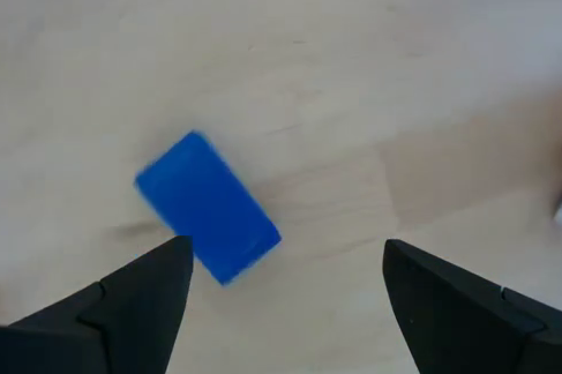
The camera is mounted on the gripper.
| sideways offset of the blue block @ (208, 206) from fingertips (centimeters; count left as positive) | 2.9 |
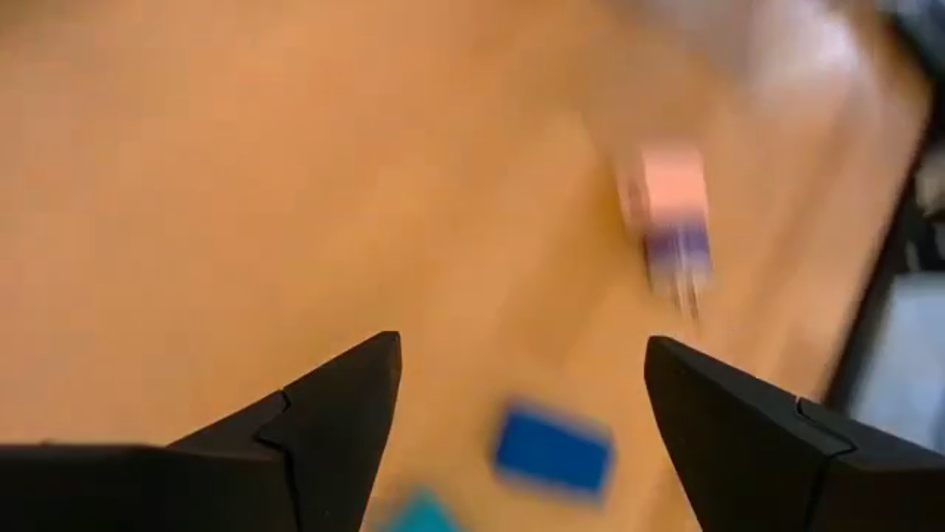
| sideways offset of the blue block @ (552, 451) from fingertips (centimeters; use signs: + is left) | -3.1 |
